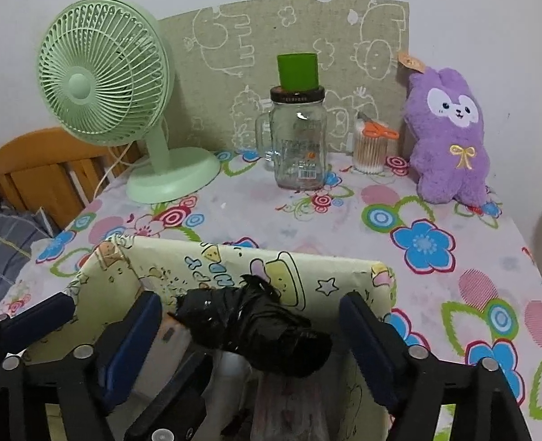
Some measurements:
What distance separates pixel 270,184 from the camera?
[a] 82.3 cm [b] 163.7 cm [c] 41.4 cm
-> c
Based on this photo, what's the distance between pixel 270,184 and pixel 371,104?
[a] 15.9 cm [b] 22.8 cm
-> b
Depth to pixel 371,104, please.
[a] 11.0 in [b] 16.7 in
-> b
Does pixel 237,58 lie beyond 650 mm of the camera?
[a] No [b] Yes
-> a
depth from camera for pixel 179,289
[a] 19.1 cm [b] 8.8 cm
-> a
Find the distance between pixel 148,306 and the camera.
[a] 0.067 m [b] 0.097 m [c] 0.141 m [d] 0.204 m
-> b
